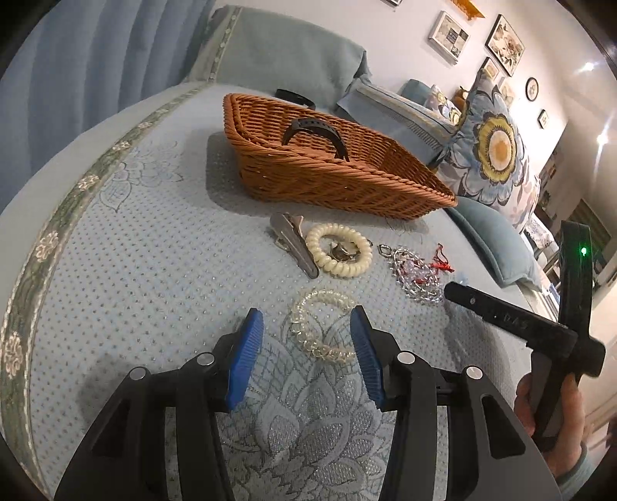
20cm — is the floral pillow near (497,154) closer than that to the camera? no
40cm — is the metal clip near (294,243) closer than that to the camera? yes
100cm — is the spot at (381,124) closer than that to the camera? yes
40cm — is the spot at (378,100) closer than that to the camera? no
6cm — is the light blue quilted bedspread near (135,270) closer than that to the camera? no
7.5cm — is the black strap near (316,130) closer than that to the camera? no
